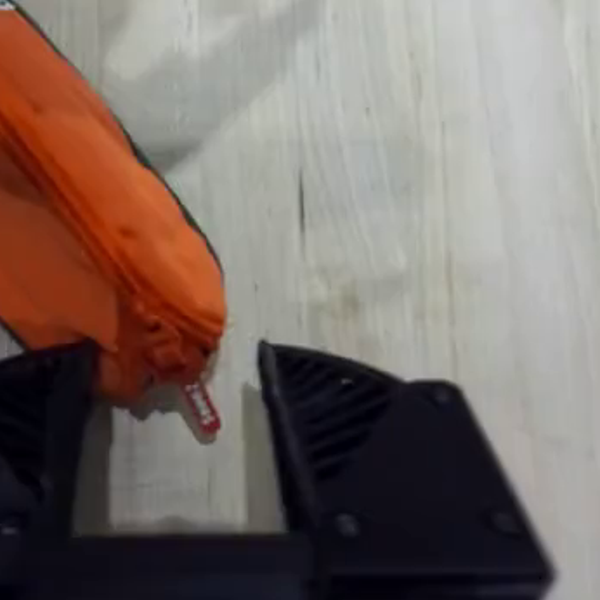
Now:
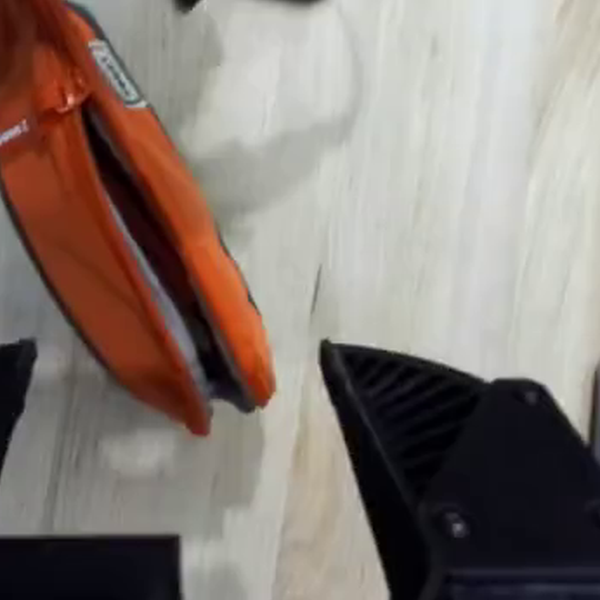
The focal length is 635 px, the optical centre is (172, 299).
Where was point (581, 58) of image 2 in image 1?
out of view
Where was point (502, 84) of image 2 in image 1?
out of view
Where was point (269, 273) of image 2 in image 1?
[232, 192]
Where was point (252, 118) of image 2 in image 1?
[175, 22]
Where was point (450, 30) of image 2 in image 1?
out of view
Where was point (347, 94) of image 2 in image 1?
out of view
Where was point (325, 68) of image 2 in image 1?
out of view
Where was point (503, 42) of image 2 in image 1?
out of view
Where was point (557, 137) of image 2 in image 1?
out of view
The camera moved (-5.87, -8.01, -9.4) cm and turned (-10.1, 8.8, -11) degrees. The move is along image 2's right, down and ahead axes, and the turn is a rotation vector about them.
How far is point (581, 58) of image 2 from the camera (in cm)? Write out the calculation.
In image 1: out of view, so can't triangulate
Depth by eye ≈ 42.8 cm
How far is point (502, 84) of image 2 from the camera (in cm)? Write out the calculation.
In image 1: out of view, so can't triangulate
Depth by eye ≈ 41.2 cm
